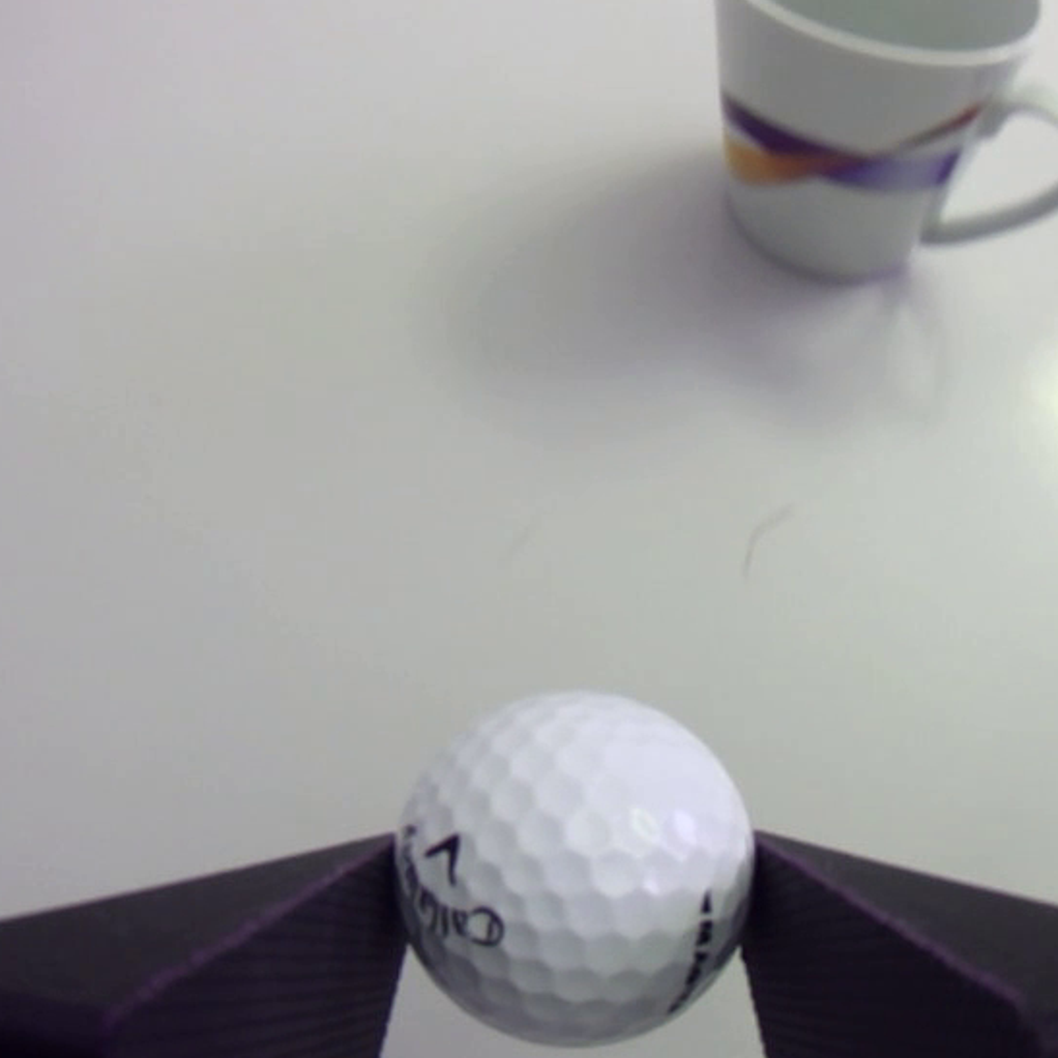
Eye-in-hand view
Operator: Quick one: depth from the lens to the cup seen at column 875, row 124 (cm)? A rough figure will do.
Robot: 16
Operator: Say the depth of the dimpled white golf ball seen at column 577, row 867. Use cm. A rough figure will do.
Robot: 11
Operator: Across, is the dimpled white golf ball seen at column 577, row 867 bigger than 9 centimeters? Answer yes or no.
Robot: No.
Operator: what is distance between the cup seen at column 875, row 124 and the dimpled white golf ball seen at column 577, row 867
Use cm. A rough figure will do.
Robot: 17
